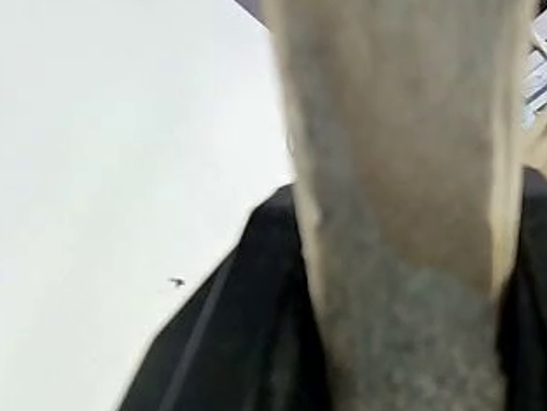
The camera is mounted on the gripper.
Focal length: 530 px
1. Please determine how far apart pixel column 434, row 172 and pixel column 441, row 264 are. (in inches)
0.4 in.
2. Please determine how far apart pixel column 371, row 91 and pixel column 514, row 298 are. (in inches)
1.1 in.
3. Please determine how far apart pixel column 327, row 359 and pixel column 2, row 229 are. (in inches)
8.2 in.
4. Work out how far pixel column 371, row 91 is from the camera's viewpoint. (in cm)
5.4 cm.
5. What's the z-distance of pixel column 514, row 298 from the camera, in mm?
58 mm.
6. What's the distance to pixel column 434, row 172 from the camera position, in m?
0.054 m.
